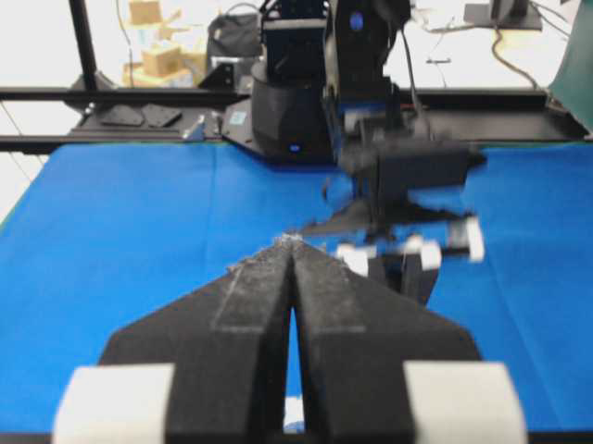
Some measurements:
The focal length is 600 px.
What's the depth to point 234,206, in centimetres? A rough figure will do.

66 cm.

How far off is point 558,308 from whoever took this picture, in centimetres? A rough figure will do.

54 cm.

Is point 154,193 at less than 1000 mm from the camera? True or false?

True.

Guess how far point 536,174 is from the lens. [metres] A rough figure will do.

0.72 m.

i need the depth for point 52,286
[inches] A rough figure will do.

21 in.

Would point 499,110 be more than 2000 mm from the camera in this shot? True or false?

False.

